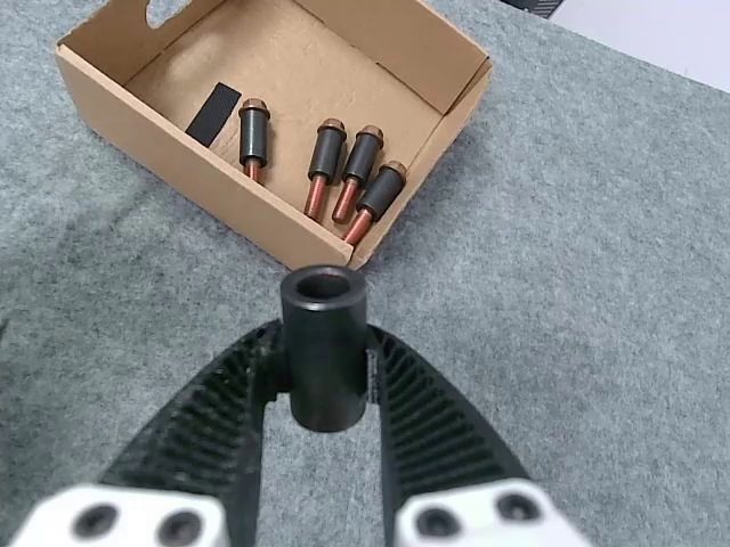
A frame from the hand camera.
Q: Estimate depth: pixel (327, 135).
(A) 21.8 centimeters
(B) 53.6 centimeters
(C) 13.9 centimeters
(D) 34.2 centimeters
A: D
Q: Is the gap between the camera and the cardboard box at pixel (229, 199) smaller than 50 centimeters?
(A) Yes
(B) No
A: A
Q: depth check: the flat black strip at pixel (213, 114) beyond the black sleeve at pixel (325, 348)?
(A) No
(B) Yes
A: B
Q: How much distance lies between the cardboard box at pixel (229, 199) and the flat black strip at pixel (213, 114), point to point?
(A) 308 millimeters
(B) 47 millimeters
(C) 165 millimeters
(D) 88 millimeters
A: D
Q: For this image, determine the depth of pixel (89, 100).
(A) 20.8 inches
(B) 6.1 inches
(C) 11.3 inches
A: C
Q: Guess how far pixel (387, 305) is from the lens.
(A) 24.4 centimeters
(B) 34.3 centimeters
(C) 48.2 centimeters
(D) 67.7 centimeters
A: B
